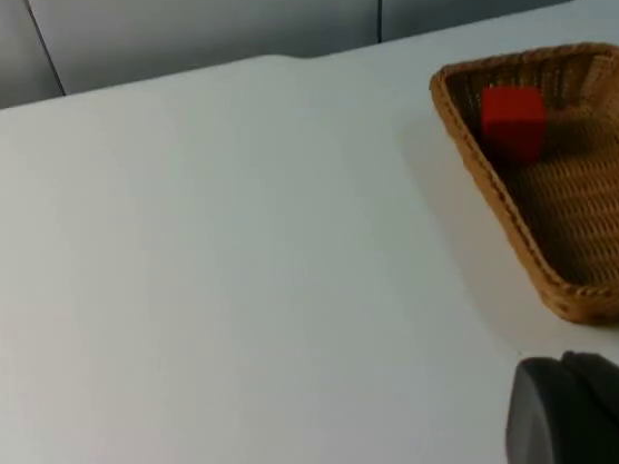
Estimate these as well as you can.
Quick check: width of the cube? A rough figure will do.
About 5cm

Give the depth of the cube relative to the camera. A rough figure will do.
About 59cm

